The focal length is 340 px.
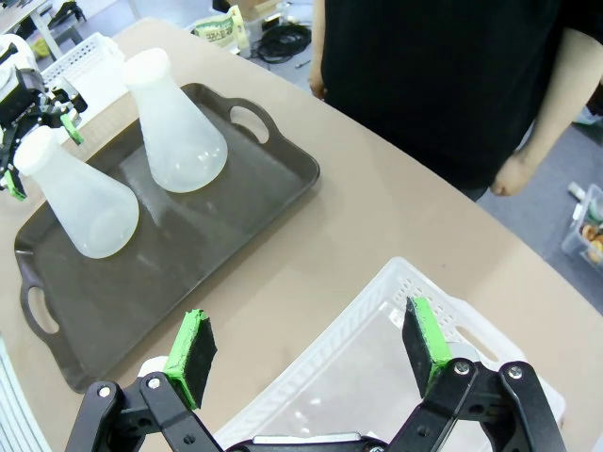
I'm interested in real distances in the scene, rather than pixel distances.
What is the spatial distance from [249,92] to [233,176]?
16.4cm

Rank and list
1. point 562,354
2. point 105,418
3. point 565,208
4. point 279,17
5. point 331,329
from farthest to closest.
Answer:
point 279,17 > point 565,208 > point 562,354 > point 331,329 > point 105,418

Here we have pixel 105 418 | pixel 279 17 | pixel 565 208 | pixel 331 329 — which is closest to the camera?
pixel 105 418

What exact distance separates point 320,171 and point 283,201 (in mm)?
62

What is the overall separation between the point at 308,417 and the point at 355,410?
0.045m

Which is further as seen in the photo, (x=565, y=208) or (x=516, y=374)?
(x=565, y=208)

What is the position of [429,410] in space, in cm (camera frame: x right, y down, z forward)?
(3.4, 4.7, 7.9)

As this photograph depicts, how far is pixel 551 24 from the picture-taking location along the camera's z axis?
0.258 m

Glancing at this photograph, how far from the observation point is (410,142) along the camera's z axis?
1.594 ft

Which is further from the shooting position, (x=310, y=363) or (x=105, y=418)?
(x=310, y=363)

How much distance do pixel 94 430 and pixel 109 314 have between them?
0.328 metres

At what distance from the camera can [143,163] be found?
44.4 cm

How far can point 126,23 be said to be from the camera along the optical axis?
2345 mm

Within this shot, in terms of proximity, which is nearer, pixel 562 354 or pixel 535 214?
pixel 562 354

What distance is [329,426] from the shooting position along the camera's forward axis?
0.289 metres

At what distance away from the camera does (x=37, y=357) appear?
1.091ft

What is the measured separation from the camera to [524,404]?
2.89 inches

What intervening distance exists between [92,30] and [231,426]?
362.9 centimetres

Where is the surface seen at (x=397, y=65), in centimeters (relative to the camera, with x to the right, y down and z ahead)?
(12.4, -22.1, 39.7)

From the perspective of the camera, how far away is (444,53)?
339 mm

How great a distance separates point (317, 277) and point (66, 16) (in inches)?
160.21

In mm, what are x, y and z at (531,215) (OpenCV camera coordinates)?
(978, -84, 1223)

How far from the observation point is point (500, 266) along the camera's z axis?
342 mm
